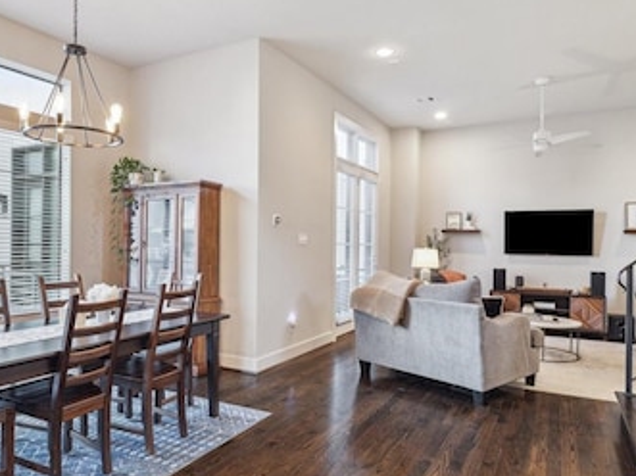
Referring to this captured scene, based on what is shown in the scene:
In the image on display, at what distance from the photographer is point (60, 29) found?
14.9 feet

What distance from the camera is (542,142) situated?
20.2ft

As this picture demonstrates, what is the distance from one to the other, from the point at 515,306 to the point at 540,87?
303 centimetres

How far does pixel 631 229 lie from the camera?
739 cm

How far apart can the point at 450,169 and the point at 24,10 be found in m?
6.58

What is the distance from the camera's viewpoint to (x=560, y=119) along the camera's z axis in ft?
26.1

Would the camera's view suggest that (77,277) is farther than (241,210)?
No

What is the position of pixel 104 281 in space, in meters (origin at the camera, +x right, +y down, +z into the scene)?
(-2.37, 0.48, 5.25)

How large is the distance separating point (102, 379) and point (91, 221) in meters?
2.84

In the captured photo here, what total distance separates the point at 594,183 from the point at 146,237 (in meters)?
6.55

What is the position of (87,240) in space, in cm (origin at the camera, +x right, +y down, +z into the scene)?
(-246, 3, 503)

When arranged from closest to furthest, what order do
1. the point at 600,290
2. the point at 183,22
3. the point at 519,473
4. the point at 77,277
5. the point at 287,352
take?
the point at 519,473 < the point at 77,277 < the point at 183,22 < the point at 287,352 < the point at 600,290

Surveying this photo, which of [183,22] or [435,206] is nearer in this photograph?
[183,22]

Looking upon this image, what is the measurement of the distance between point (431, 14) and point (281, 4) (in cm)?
131

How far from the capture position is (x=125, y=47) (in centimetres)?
493

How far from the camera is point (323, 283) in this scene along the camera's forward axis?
20.1 feet

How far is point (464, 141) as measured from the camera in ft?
27.8

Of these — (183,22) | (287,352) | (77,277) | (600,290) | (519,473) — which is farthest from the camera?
(600,290)

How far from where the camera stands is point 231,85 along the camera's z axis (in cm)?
495

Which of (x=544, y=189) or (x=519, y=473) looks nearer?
(x=519, y=473)

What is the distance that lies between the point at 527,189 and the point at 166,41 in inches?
233

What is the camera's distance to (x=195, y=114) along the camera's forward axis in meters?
5.17

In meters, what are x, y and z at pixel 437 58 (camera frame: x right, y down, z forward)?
(1.25, -1.93, 5.41)
